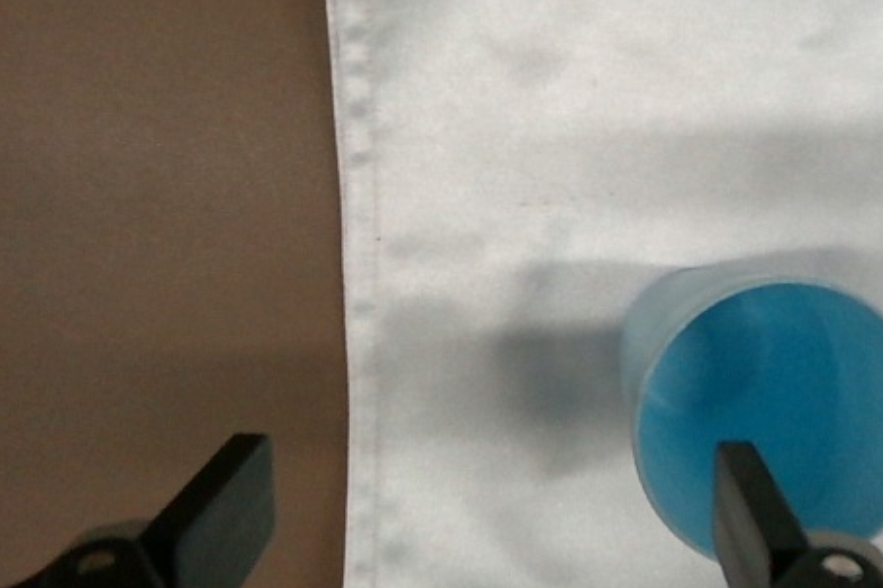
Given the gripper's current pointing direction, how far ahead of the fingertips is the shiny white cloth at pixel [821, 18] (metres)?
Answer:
Close to 0.112 metres.
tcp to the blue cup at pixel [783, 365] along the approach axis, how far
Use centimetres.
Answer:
Roughly 9.9 centimetres ahead of the tips.
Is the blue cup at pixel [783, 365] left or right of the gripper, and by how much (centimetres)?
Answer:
From here, 9.5 centimetres right.
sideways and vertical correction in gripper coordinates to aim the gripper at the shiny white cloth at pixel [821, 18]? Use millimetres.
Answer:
Move the gripper 110 millimetres right and 114 millimetres up.
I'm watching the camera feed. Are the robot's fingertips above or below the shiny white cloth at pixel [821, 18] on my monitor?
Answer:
The robot's fingertips appear below the shiny white cloth at pixel [821, 18] in the image.
